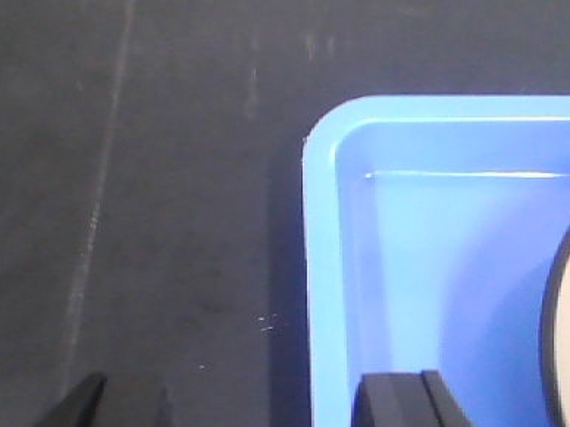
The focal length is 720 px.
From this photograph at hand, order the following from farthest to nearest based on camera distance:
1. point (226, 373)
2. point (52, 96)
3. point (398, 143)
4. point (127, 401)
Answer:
point (52, 96)
point (398, 143)
point (226, 373)
point (127, 401)

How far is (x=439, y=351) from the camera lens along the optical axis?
12.48 inches

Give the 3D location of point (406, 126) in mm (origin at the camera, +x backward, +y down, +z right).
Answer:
(-338, -40, 56)

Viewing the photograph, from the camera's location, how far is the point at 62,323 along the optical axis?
0.317 m

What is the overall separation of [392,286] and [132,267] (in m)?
0.120

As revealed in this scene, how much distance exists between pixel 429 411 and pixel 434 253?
248mm

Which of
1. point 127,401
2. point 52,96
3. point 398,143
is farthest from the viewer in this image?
point 52,96

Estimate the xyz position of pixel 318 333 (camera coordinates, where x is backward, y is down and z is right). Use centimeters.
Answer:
(-28.0, 4.7, 1.3)

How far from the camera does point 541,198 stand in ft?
1.172

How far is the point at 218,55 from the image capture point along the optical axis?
0.399m

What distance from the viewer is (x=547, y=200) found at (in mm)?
357

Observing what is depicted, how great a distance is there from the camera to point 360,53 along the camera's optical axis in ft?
1.320

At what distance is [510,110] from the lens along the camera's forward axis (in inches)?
13.34

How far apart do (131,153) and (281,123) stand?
7.8 cm

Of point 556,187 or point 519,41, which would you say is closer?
point 556,187

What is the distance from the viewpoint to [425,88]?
0.390 m

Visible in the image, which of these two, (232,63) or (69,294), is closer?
(69,294)

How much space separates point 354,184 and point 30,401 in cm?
17.7

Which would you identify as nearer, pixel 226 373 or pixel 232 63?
pixel 226 373

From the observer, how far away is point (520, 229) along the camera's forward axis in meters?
0.349

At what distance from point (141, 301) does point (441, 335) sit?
13.4cm

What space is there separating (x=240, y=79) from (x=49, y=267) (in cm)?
14.2

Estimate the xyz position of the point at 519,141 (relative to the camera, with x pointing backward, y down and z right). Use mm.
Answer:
(-350, -34, 111)
